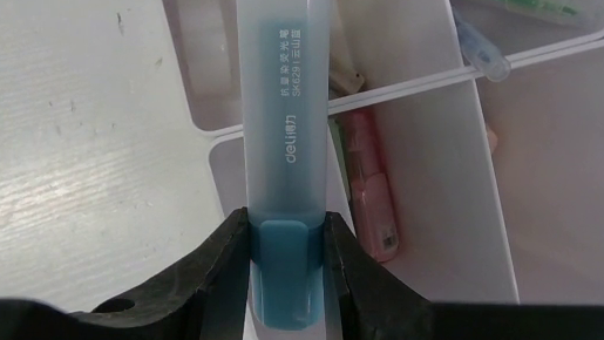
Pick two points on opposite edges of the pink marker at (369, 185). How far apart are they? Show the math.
Physical size ≈ 2.1 cm
Edges: (351, 189), (387, 183)
Size in pixels = sqrt((387 - 351)^2 + (189 - 183)^2) = 36 px
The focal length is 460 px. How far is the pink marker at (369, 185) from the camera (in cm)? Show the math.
Depth = focal length * physical size / size in pixels = 460 * 2.1 / 36 = 26.8 cm
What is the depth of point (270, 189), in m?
0.126
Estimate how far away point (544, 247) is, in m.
0.203
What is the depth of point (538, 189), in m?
0.205
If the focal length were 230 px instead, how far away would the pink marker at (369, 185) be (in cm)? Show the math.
Depth = focal length * physical size / size in pixels = 230 * 2.1 / 36 = 13.4 cm
